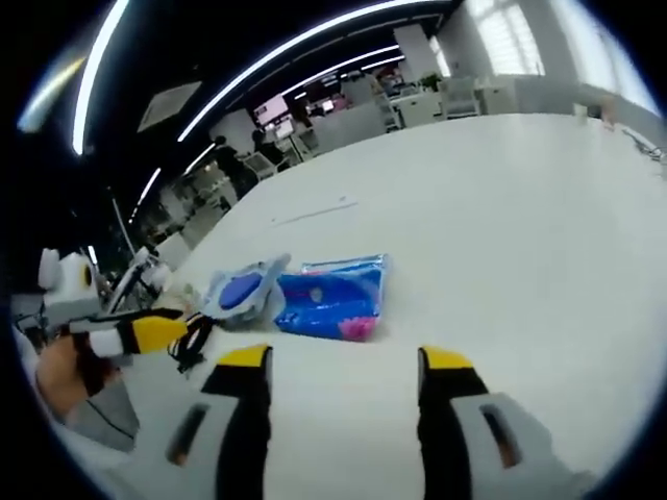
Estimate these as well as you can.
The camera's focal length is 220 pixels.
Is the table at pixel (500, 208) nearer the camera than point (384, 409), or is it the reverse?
point (384, 409)
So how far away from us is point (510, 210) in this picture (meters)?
0.234
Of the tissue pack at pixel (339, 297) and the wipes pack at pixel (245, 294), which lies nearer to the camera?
tissue pack
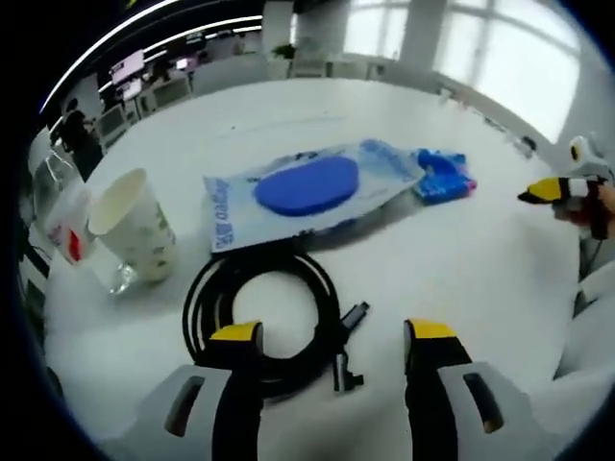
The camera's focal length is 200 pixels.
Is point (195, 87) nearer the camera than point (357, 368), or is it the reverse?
point (357, 368)
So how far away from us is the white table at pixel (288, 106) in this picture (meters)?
0.415
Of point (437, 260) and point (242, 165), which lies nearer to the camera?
point (437, 260)
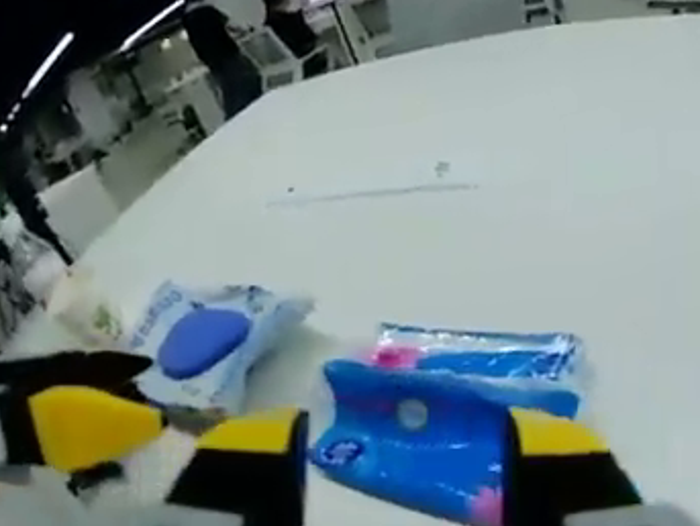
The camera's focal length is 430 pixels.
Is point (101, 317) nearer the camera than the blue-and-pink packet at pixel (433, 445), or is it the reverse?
blue-and-pink packet at pixel (433, 445)
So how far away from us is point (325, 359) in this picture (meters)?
0.291
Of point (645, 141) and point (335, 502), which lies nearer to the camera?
point (335, 502)
